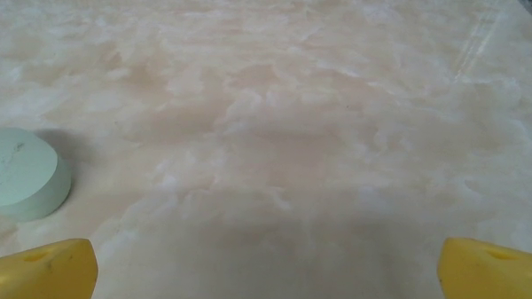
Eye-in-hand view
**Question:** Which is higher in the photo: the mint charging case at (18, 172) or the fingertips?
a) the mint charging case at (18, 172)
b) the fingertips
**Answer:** a

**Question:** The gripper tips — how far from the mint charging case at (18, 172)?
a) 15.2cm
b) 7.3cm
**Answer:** a

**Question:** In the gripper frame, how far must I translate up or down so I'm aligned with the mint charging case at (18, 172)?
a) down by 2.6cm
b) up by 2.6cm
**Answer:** a

